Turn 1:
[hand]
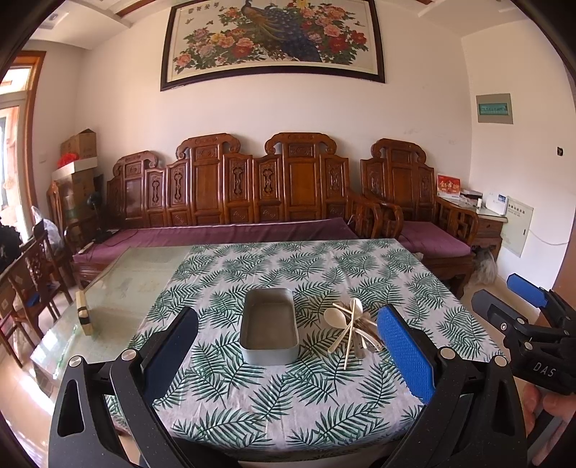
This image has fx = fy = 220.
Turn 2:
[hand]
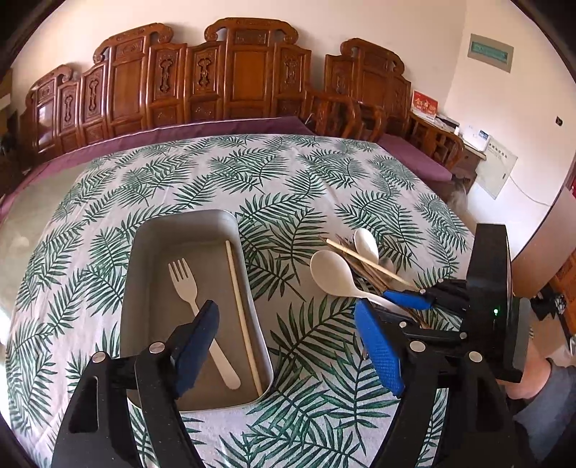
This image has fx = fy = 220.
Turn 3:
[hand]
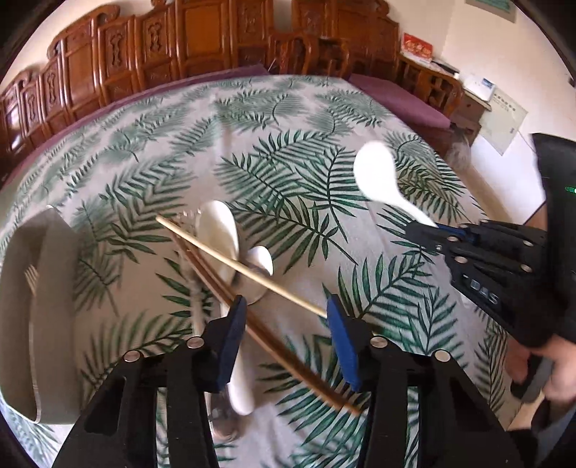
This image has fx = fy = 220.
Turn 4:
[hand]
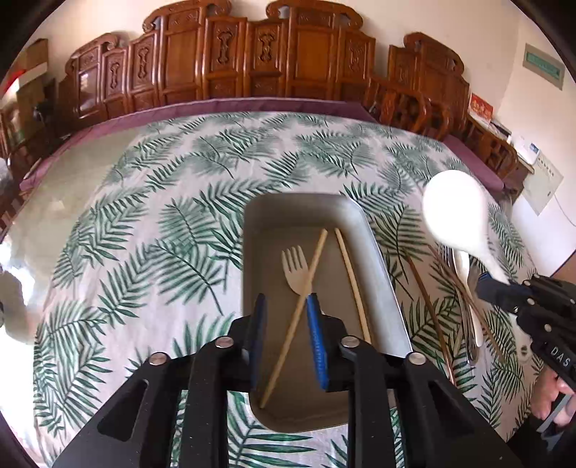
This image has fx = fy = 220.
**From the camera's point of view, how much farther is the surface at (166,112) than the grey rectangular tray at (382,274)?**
About 62.3 cm.

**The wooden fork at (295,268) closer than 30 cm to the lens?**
Yes.

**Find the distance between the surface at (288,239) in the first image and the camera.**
About 125.8 cm.

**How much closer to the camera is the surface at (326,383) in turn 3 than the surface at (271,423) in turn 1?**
16.0 cm.

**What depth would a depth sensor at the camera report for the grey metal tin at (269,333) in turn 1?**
About 48.8 cm.

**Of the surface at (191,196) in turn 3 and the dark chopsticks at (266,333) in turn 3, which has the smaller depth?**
The dark chopsticks at (266,333) in turn 3.

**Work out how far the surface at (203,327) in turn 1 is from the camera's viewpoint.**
About 50.0 cm.

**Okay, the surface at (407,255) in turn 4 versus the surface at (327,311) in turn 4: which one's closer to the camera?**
The surface at (327,311) in turn 4.

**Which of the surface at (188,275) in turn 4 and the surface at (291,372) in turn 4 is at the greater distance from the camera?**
The surface at (188,275) in turn 4.

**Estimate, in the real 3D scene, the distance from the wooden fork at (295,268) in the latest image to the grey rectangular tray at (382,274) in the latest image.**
About 8.2 cm.

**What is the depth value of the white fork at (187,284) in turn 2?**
About 22.1 cm.

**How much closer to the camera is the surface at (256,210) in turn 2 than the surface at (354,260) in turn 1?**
46.9 cm.

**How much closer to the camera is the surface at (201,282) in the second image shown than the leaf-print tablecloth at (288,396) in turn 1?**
10.3 cm.

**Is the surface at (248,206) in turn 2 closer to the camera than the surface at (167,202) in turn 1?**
Yes.

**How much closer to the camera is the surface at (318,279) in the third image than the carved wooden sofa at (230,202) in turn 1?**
136.6 cm.

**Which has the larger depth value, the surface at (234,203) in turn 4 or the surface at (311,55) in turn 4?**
The surface at (311,55) in turn 4.

